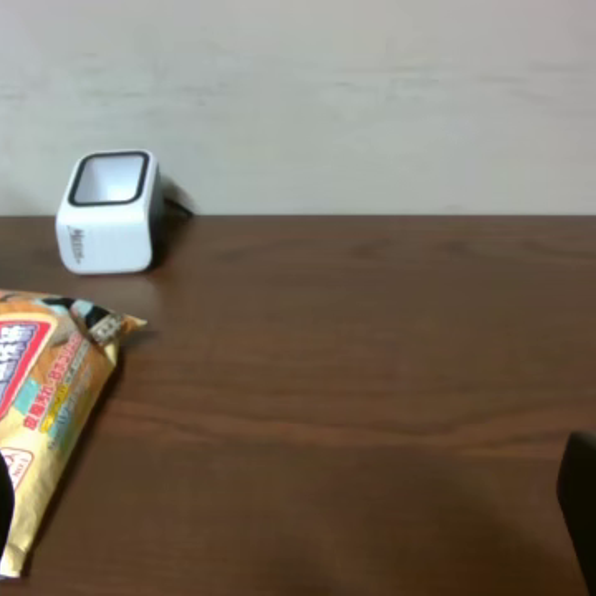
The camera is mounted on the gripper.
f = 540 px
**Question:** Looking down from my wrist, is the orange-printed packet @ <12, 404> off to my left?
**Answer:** yes

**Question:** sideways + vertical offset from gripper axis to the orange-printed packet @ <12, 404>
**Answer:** left: 5.9 inches; down: 4.3 inches

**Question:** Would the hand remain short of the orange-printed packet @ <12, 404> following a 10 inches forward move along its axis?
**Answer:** no

